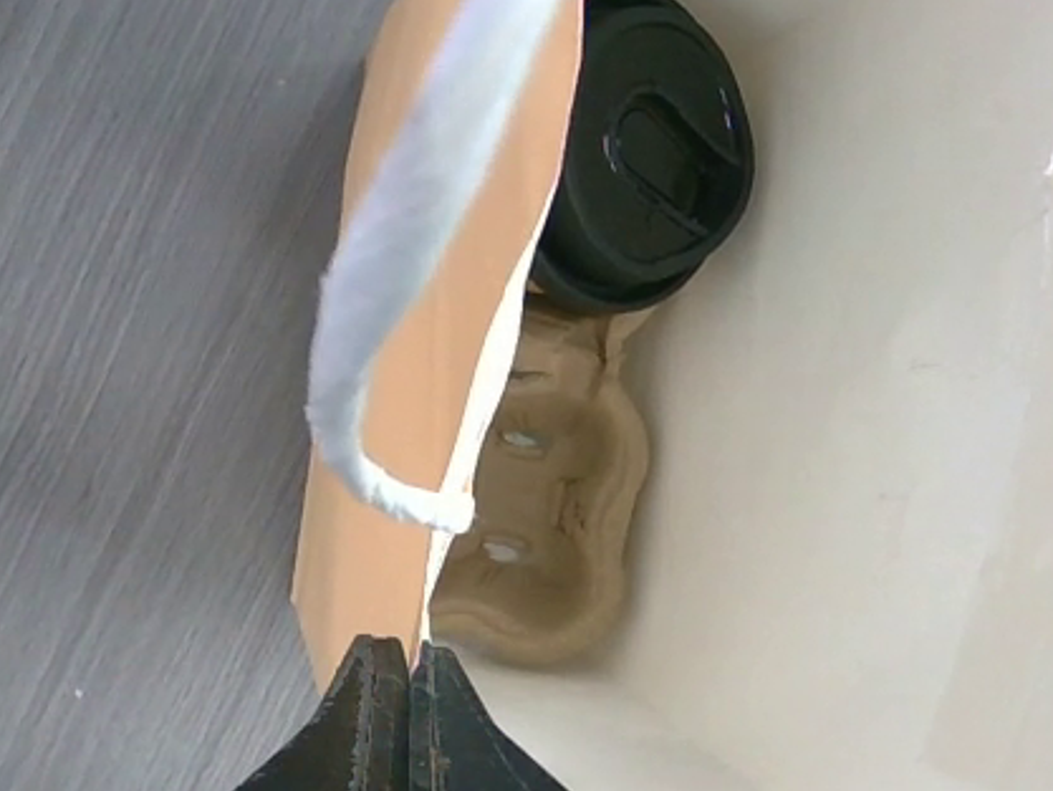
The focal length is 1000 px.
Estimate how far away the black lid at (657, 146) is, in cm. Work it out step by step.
True size ≈ 7.9 cm
Endpoints: (626, 306), (684, 14)
Size in pixels = √((684 - 626)² + (306 - 14)²) = 298 px
Depth = focal length · true size / size in pixels = 1000 · 7.9 / 298 = 26.5 cm
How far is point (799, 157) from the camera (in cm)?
26.7
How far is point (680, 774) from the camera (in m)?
0.26
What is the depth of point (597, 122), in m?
0.27
